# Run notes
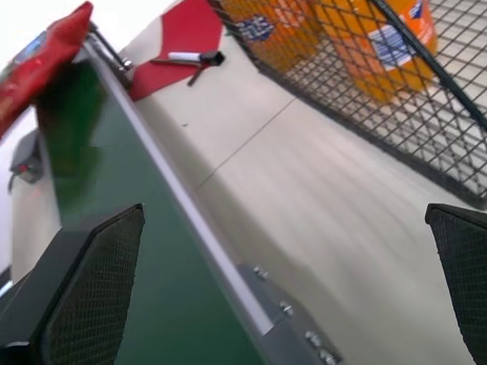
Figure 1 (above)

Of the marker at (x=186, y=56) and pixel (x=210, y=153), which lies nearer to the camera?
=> Pixel (x=210, y=153), it seems.
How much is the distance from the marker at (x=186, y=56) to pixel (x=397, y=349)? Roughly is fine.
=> Straight line: 38 centimeters.
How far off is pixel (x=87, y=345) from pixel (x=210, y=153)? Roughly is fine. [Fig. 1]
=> 30 centimeters
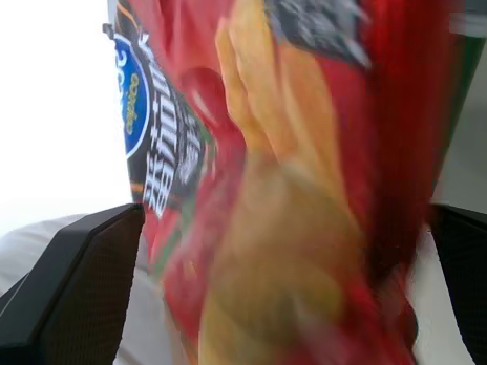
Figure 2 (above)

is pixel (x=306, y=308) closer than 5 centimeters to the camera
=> no
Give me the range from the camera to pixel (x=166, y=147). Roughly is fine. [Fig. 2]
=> Roughly 15 centimeters from the viewpoint.
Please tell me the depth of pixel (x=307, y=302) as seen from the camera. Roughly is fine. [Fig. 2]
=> About 7 centimeters from the camera.
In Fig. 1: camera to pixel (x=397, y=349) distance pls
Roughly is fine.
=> Around 19 centimeters.
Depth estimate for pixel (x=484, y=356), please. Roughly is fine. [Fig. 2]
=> It's about 8 centimeters away.
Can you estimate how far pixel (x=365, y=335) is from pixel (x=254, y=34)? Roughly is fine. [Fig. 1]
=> Just about 23 centimeters.
